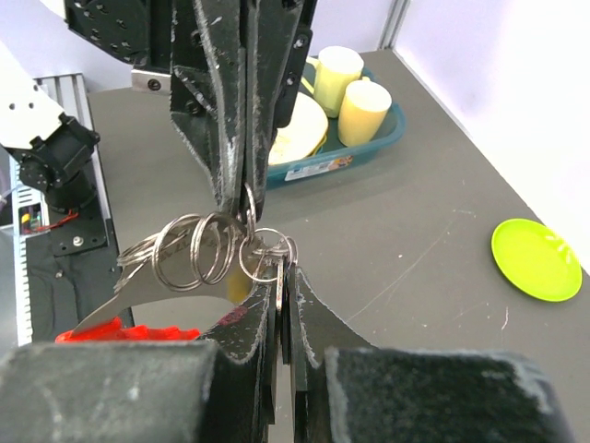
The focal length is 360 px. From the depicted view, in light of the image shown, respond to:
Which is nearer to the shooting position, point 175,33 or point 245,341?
point 245,341

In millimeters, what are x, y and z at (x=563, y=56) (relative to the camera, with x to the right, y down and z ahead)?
(443, -276, 589)

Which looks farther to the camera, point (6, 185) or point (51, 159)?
point (6, 185)

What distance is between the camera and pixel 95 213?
21.25 inches

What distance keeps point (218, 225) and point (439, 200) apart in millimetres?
613

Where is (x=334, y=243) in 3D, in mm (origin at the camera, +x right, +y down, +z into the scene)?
(63, 30, 577)

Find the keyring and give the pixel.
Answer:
(198, 249)

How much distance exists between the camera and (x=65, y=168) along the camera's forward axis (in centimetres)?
45.0

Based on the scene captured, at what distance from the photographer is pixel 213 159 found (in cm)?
14.3

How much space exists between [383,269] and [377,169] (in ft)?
0.689

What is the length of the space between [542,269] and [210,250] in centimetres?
64.9

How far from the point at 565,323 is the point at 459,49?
0.571 m

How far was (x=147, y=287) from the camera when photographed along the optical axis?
12.2 cm

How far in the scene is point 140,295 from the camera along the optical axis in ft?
0.408

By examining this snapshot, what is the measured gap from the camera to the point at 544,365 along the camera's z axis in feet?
1.683

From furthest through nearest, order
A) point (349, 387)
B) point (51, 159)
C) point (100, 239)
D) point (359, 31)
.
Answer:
point (359, 31)
point (100, 239)
point (51, 159)
point (349, 387)

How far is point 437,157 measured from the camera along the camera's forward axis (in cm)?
72.1

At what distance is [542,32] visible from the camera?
608 mm
